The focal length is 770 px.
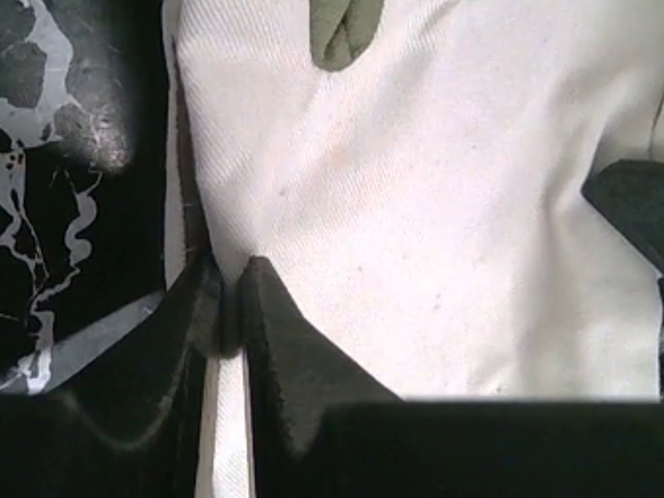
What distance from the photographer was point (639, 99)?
201 millimetres

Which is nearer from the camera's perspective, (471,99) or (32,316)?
(32,316)

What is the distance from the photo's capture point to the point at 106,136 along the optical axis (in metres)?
0.129

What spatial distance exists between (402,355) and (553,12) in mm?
89

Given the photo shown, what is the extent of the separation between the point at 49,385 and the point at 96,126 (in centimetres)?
5.1

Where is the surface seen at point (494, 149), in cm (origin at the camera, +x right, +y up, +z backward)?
(3.8, 2.4, -18.4)

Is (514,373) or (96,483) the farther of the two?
(514,373)

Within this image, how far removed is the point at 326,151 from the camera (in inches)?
5.92

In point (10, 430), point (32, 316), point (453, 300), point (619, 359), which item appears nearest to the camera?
point (10, 430)

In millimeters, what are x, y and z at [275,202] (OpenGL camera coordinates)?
(-11, 9, -147)

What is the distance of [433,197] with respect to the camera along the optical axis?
0.584ft

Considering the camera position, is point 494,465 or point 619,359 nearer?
point 494,465

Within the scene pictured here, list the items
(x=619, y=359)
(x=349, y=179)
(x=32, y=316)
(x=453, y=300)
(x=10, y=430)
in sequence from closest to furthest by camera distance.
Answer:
(x=10, y=430) → (x=32, y=316) → (x=349, y=179) → (x=453, y=300) → (x=619, y=359)

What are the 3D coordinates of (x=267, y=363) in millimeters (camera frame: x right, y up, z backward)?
(-8, -13, -92)

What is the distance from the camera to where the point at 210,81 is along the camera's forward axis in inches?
4.96

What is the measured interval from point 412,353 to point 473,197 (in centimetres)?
4.2

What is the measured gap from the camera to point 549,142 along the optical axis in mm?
195

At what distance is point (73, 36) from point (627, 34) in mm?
139

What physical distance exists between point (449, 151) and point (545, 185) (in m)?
0.039

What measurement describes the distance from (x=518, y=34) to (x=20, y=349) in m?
0.124

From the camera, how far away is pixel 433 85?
0.531 feet

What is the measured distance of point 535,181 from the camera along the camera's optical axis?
19.9cm

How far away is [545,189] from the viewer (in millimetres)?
202
